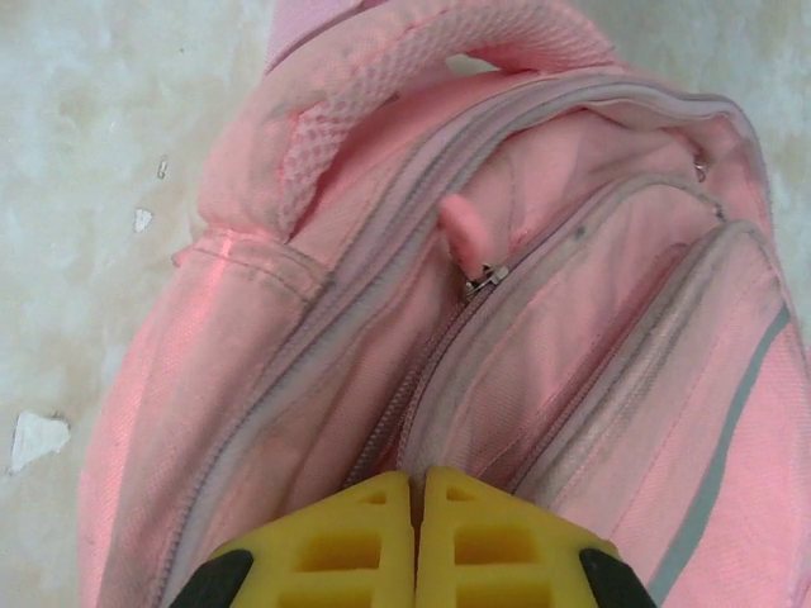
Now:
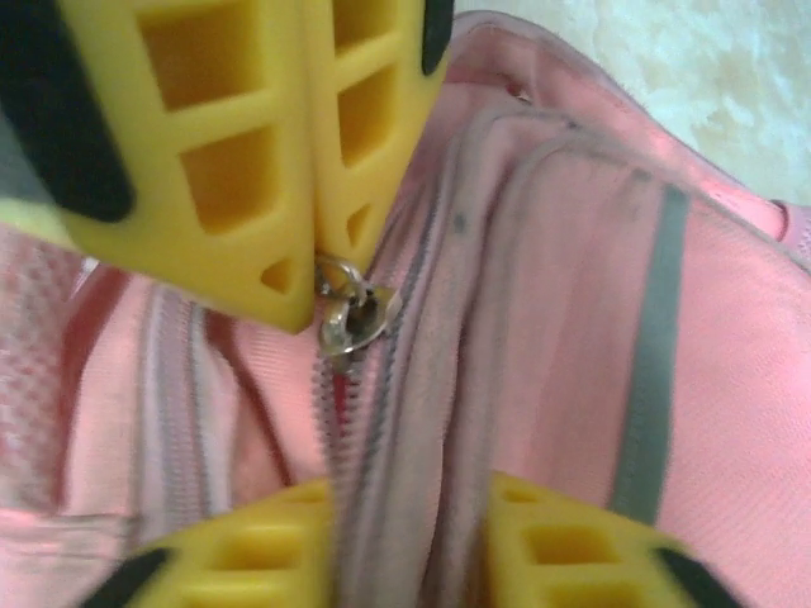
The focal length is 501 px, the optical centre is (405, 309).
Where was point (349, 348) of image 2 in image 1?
moved
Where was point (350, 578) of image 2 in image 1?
moved
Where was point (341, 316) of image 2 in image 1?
moved
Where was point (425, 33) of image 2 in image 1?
moved
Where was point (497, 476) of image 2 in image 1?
on the gripper
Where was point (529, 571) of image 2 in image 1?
on the gripper
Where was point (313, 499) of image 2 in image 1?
on the gripper
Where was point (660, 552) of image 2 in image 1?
on the gripper
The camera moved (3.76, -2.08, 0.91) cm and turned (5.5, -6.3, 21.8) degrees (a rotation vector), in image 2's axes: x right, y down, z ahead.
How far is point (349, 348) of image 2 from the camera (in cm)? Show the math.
In image 1: it moved, so can't triangulate
Depth by eye ≈ 7.8 cm
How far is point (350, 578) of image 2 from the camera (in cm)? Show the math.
In image 1: it moved, so can't triangulate
Depth by eye ≈ 6.6 cm
